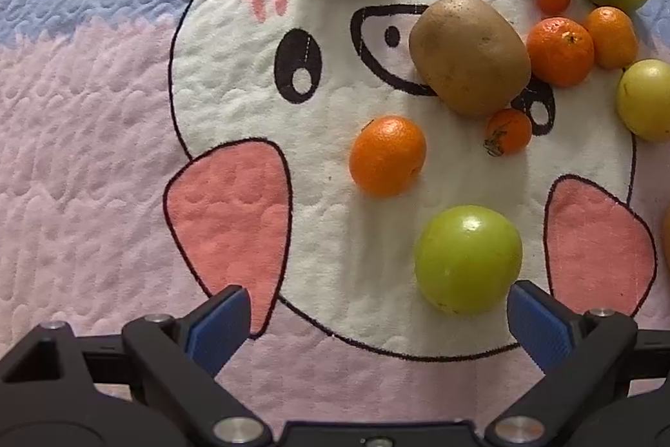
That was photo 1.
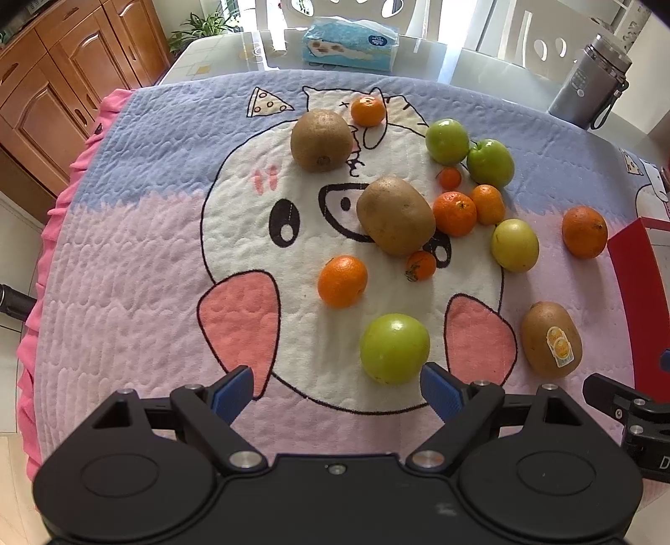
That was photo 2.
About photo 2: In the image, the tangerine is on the right.
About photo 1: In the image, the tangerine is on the right.
